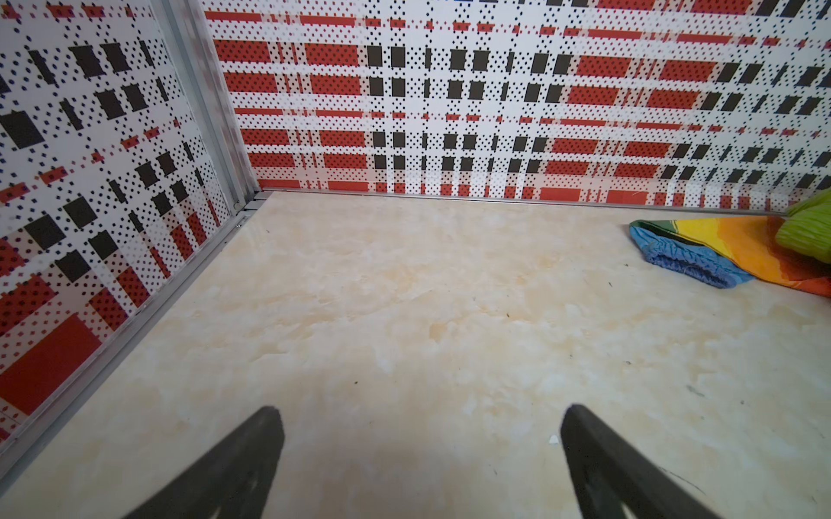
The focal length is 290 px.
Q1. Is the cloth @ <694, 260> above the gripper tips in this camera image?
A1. Yes.

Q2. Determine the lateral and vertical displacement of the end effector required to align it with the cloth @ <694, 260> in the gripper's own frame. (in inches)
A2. You'd move 12.2 inches to the right and 2.4 inches down.

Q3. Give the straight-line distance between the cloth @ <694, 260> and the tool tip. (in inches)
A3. About 15.2 inches from the cloth @ <694, 260>.

